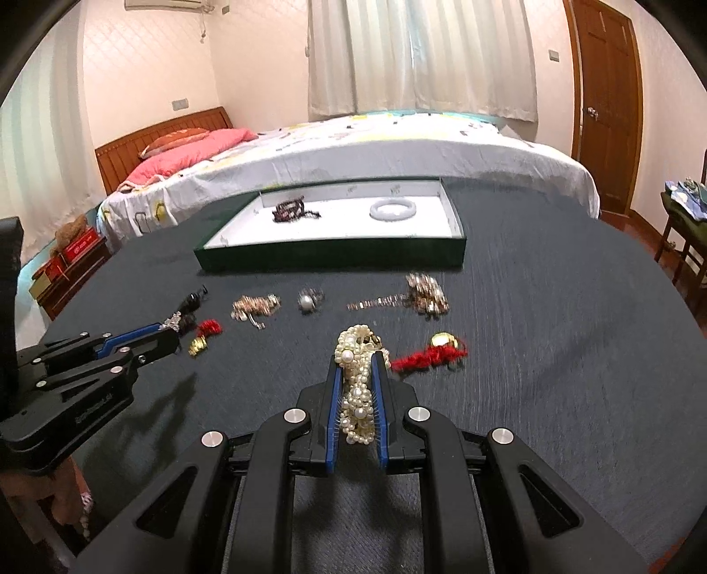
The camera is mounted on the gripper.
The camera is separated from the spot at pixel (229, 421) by 0.16 m.
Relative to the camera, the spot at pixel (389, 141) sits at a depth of 0.54 m.
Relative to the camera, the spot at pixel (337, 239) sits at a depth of 0.26 m.
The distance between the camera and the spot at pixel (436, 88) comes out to 1.37 m.
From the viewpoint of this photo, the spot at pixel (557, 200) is 0.42 m away.
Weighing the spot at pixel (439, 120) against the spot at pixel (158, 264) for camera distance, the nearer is the spot at pixel (158, 264).
